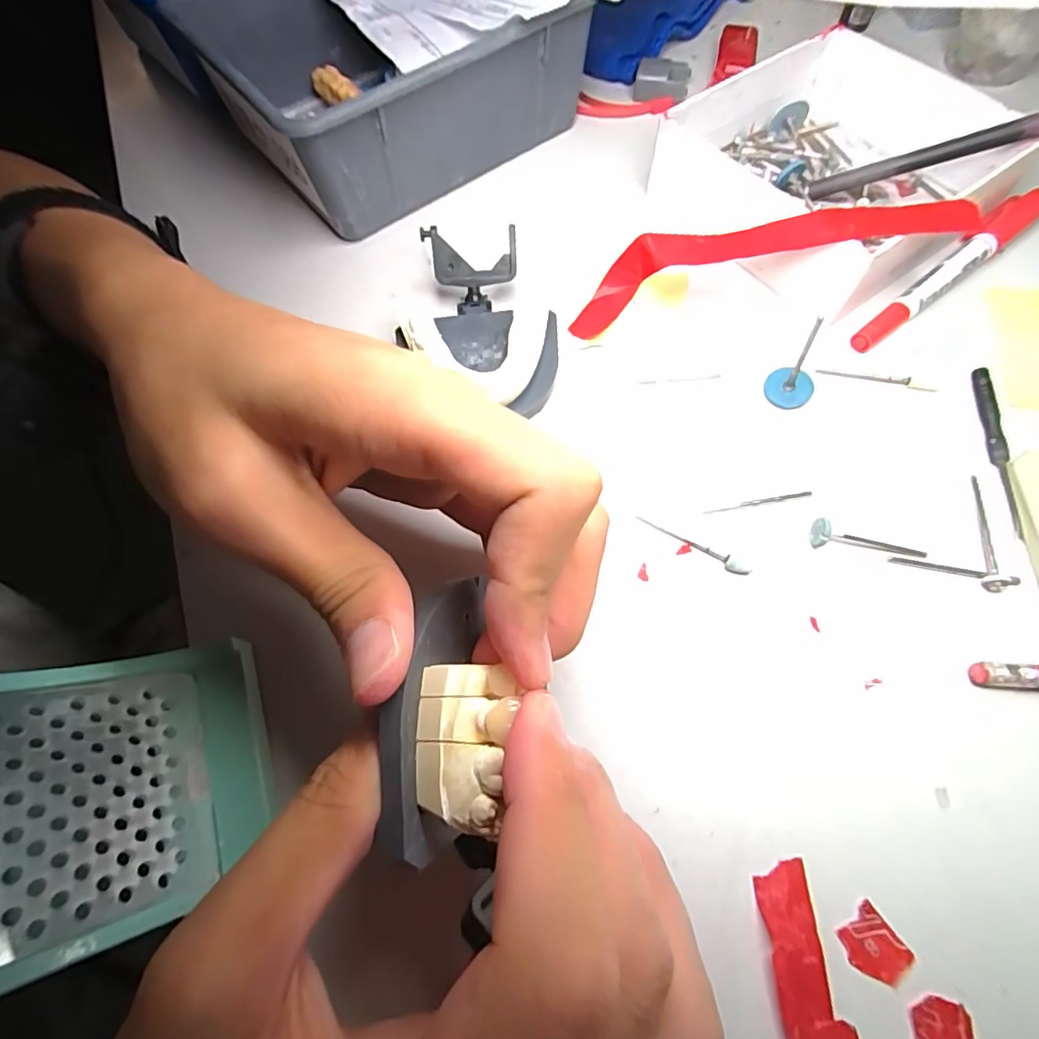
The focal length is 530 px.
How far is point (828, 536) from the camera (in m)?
0.193
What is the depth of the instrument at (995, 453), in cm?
21.2
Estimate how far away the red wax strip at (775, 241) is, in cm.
23.1
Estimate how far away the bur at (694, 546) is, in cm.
20.2
